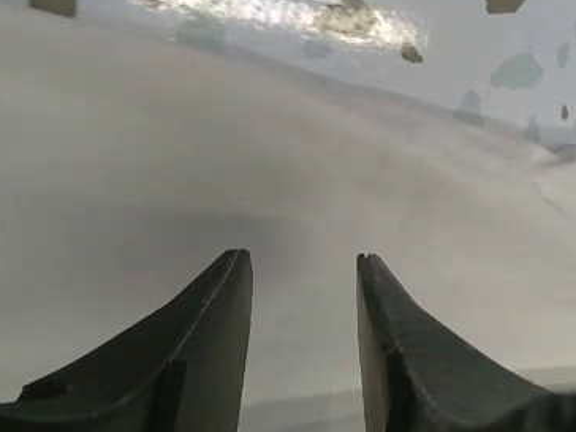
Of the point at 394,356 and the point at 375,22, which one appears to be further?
the point at 375,22

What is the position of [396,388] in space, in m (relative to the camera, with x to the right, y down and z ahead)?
(0.013, 0.021, 0.077)

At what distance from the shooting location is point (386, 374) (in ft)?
0.268

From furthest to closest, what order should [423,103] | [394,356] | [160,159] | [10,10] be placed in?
[423,103] → [160,159] → [10,10] → [394,356]

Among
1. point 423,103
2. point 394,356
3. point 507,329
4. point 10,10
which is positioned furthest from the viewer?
point 507,329

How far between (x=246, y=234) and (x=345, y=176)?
0.114ft

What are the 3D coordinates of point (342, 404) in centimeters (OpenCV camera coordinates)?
(1.9, 6.3, 21.2)

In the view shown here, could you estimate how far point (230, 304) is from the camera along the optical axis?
11.8cm

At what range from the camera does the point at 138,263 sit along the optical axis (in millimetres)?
175

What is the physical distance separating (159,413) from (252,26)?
118mm

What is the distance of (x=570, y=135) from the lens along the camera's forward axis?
0.212 metres

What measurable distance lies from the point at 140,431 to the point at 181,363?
20mm

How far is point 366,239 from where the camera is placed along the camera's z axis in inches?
7.73

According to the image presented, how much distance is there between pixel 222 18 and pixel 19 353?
0.104 metres

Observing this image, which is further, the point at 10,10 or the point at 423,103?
the point at 423,103

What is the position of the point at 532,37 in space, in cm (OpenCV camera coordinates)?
(8.1, -5.9, 19.5)

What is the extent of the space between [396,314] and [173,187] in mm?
88

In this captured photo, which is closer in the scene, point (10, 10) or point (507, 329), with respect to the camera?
point (10, 10)

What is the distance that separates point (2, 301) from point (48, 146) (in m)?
0.043

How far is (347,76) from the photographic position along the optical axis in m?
0.178

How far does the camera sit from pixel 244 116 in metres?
0.172

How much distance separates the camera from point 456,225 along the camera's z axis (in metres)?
0.206

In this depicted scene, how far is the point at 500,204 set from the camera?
0.209m
